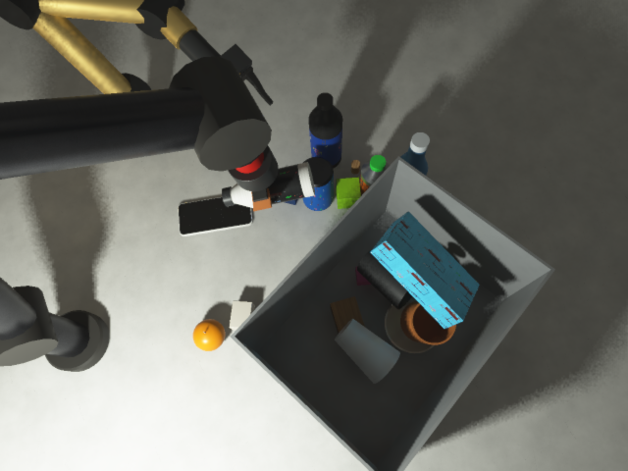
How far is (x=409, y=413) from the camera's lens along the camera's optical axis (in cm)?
84.5

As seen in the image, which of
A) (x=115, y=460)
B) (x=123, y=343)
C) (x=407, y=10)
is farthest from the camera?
(x=407, y=10)

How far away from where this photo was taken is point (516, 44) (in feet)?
3.69

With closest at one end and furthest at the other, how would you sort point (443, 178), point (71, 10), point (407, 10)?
1. point (71, 10)
2. point (443, 178)
3. point (407, 10)

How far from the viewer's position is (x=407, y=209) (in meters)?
0.90

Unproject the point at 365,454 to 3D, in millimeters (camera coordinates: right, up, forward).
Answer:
(91, -388, 824)

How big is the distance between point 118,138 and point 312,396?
0.60 meters

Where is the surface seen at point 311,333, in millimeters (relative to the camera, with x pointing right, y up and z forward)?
(-5, -189, 902)

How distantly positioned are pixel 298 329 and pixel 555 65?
0.86 m

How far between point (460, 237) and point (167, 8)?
0.65 m

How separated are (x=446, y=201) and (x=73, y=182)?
2.647ft

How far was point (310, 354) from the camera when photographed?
888 millimetres

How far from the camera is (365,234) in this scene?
38.13 inches

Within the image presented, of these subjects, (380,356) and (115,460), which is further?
(115,460)

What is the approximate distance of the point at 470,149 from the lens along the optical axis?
3.383 ft

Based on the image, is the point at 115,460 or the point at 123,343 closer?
the point at 115,460

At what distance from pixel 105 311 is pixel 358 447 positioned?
55.6 cm

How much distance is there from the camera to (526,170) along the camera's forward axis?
3.308 feet

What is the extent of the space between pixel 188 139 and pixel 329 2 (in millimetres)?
875

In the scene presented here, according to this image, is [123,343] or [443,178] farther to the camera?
[443,178]

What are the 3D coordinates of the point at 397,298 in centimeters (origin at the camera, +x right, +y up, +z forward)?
(14.8, -11.2, 82.5)

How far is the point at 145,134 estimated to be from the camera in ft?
1.52

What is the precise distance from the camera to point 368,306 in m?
0.92
